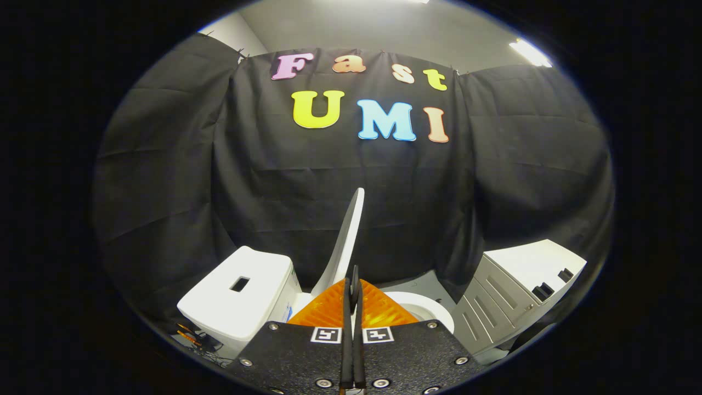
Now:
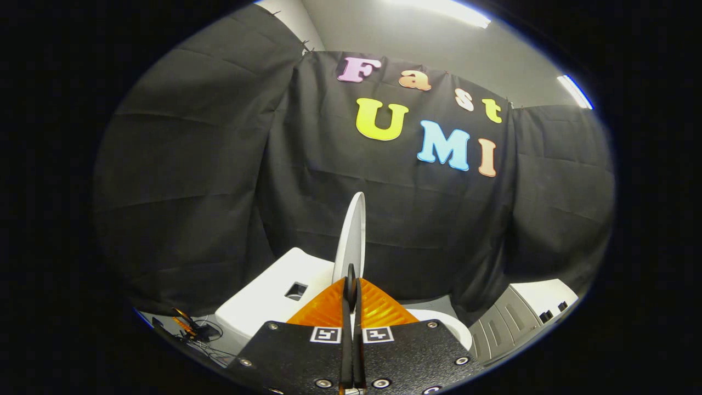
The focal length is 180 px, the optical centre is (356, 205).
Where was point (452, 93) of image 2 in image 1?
[389, 69]
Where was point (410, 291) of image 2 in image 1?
[387, 272]
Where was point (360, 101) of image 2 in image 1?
[294, 95]
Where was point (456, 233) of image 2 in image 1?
[419, 206]
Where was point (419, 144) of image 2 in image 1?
[359, 124]
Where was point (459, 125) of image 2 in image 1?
[400, 98]
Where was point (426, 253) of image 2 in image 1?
[392, 231]
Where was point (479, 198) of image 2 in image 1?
[435, 165]
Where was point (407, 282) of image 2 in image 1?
[381, 264]
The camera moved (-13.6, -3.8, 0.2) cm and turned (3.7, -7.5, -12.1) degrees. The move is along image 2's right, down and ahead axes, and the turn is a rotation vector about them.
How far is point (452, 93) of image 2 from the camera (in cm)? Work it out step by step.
In image 1: (389, 69)
Lens distortion: too large to triangulate
Depth ≈ 99.1 cm
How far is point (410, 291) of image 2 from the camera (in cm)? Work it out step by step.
In image 1: (387, 272)
Lens distortion: too large to triangulate
Depth ≈ 113.4 cm
